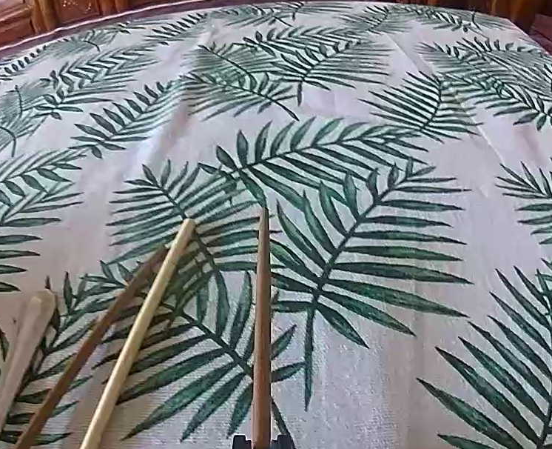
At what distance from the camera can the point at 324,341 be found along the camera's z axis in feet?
0.52

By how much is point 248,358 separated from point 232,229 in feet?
0.23

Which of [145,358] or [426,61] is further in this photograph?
[426,61]

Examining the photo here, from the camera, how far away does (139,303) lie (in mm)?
178

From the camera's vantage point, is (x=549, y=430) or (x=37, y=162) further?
(x=37, y=162)

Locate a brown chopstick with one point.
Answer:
(261,329)

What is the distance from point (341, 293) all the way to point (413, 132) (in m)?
0.13

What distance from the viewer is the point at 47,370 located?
0.16m

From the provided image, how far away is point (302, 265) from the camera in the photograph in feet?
0.61

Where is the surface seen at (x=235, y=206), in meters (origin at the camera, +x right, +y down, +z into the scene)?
(-0.019, -0.009, 0.217)

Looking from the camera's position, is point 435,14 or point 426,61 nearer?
point 426,61

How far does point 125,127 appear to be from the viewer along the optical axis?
0.30m

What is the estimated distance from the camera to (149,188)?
23.7cm

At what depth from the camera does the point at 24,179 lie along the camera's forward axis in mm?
265

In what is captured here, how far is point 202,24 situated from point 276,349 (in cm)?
41.8

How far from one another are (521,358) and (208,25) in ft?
1.44

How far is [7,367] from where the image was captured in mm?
158

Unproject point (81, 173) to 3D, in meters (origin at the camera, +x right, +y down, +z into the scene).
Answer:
(-0.116, -0.035, 0.258)
